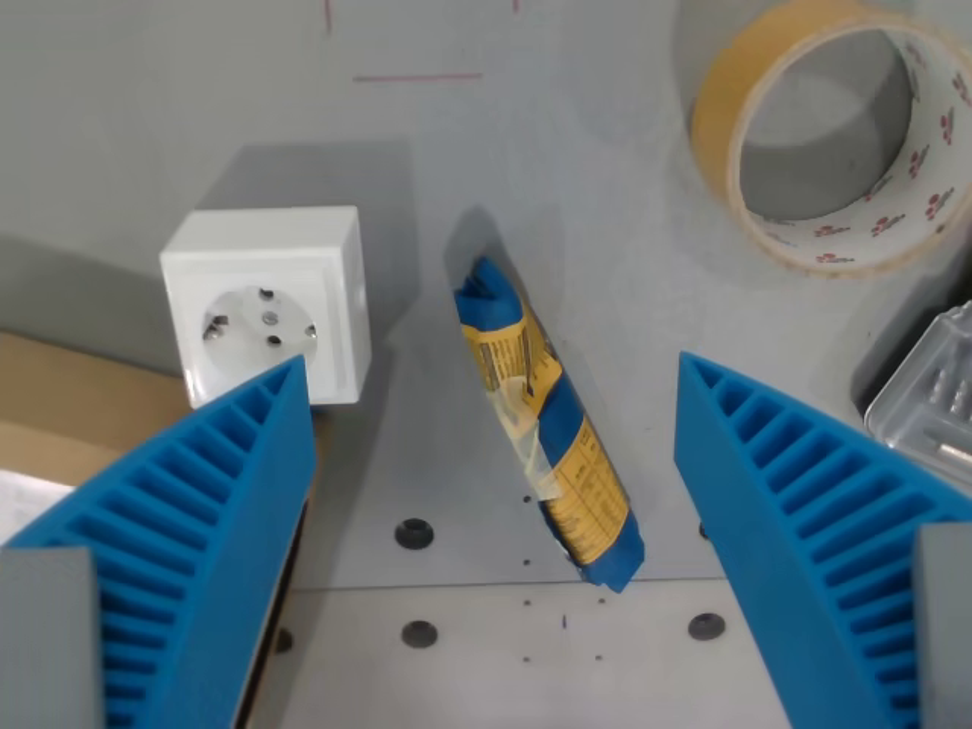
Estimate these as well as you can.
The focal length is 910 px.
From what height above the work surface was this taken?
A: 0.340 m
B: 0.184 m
A

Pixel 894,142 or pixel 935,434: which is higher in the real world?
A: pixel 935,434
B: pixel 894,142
A

